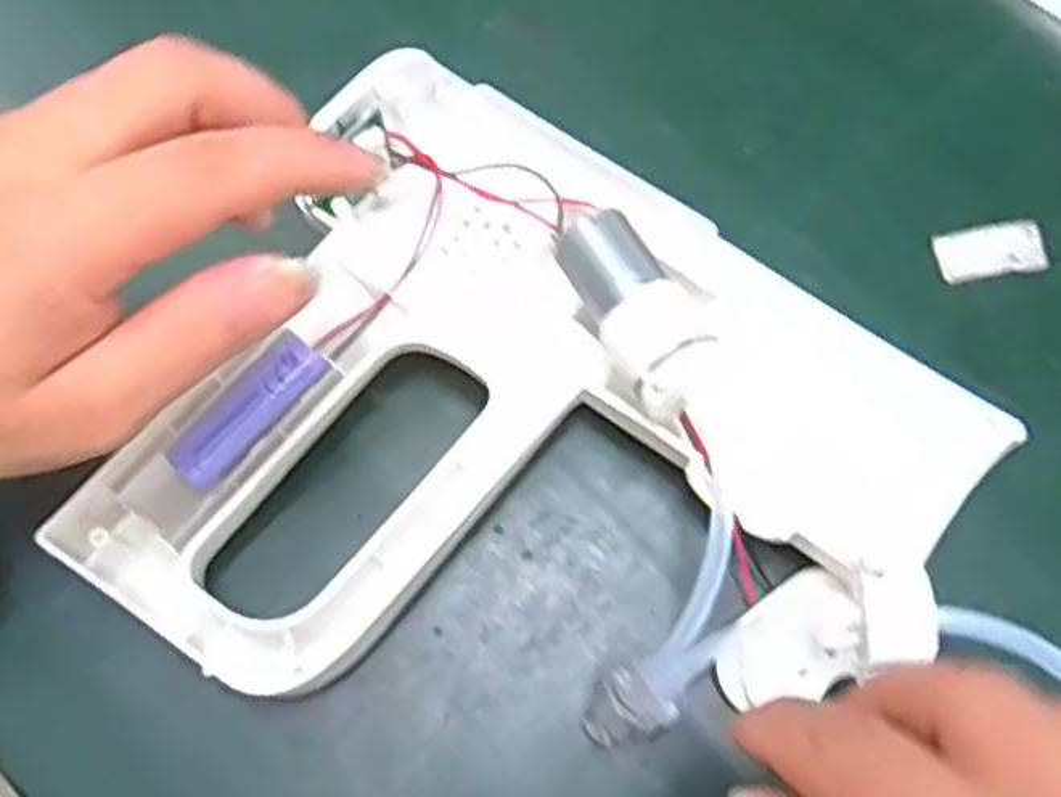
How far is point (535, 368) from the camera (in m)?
0.26
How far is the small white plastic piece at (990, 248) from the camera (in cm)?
32.8
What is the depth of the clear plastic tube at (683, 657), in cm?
26.8
